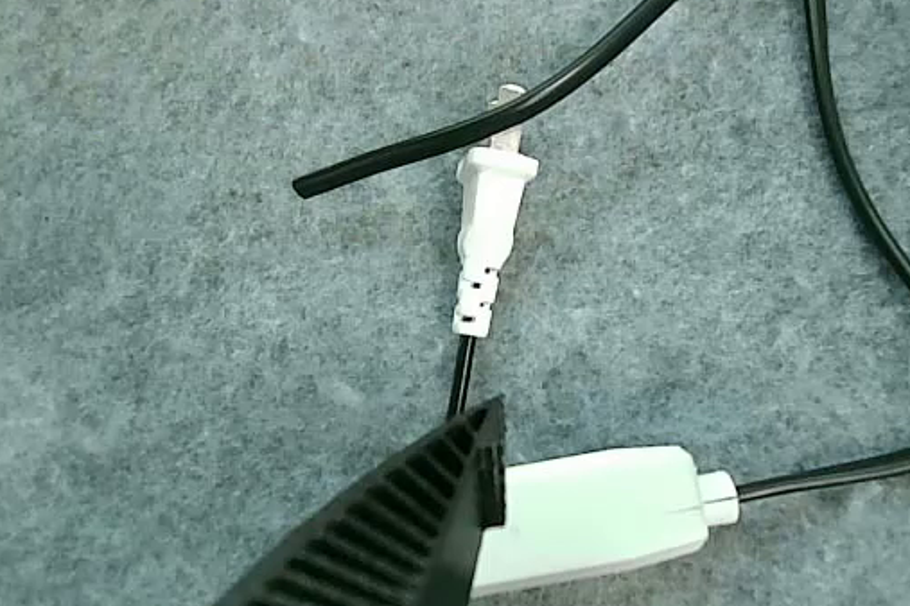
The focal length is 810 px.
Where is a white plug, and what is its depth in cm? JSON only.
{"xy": [611, 510], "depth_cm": 14.1}
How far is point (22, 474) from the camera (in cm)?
18.9
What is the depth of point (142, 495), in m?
0.183
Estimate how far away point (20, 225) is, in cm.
20.2
